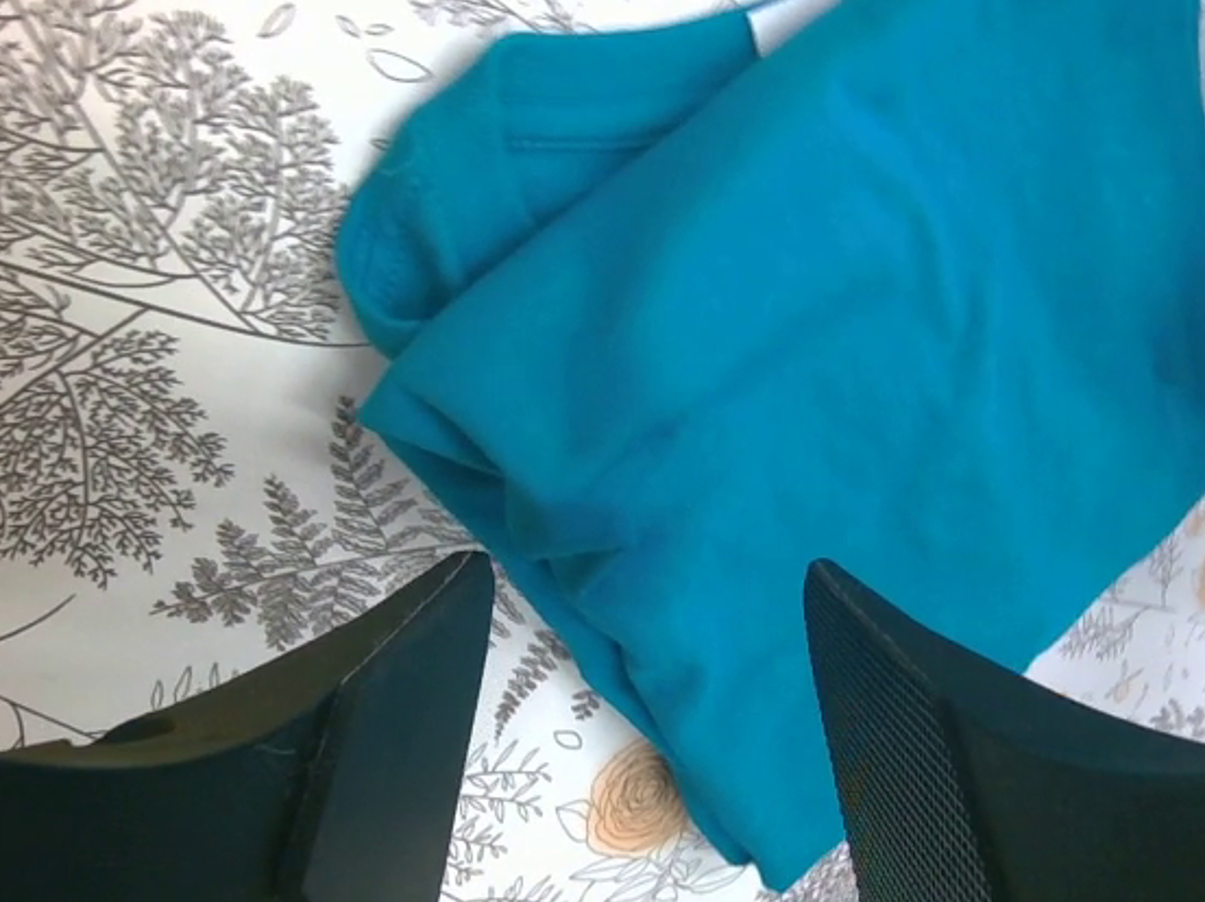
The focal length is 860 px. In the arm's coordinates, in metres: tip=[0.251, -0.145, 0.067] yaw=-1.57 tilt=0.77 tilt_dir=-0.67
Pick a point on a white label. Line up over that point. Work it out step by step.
White label: pixel (783, 18)
Where the gripper would land: (589, 542)
Offset right in the image ≈ 0.062 m
Offset up in the image ≈ 0.102 m
Image right, in the arm's axes = (cos(yaw), sin(yaw)) = (cos(-1.57), sin(-1.57)) = (0.001, -1.000)
Image up, in the arm's axes = (-sin(yaw), cos(yaw)) = (1.000, 0.001)
Move = offset right * image right + offset up * image up = 0.062 * (0.001, -1.000) + 0.102 * (1.000, 0.001) = (0.102, -0.062) m
Goal = tip + move = (0.251, -0.145) + (0.102, -0.062) = (0.353, -0.207) m
Distance to move = sqrt(0.102^2 + (-0.062)^2) = 0.119 m
Lined up to begin with (within 0.02 m)? 0.119 >= 0.02, so no
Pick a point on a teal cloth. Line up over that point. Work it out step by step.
Teal cloth: pixel (890, 323)
Where the gripper would land: (589, 542)
Offset right in the image ≈ 0.082 m
Offset up in the image ≈ 0.036 m
Image right, in the arm's axes = (cos(yaw), sin(yaw)) = (cos(-1.57), sin(-1.57)) = (0.001, -1.000)
Image up, in the arm's axes = (-sin(yaw), cos(yaw)) = (1.000, 0.001)
Move = offset right * image right + offset up * image up = 0.082 * (0.001, -1.000) + 0.036 * (1.000, 0.001) = (0.036, -0.082) m
Goal = tip + move = (0.251, -0.145) + (0.036, -0.082) = (0.287, -0.227) m
Distance to move = sqrt(0.036^2 + (-0.082)^2) = 0.090 m
Lined up to begin with (within 0.02 m)? 0.090 >= 0.02, so no
